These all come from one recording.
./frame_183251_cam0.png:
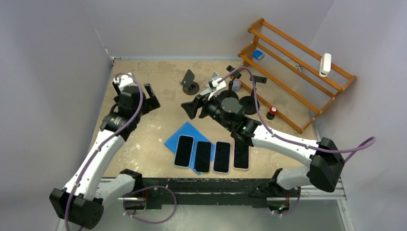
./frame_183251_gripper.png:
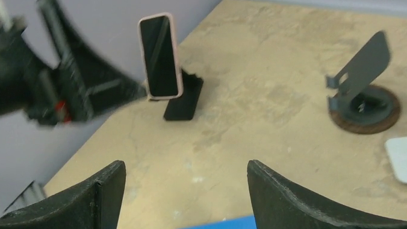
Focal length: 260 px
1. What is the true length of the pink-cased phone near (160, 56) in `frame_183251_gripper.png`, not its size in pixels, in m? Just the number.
0.154
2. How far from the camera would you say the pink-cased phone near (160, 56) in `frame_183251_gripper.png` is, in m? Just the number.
0.485
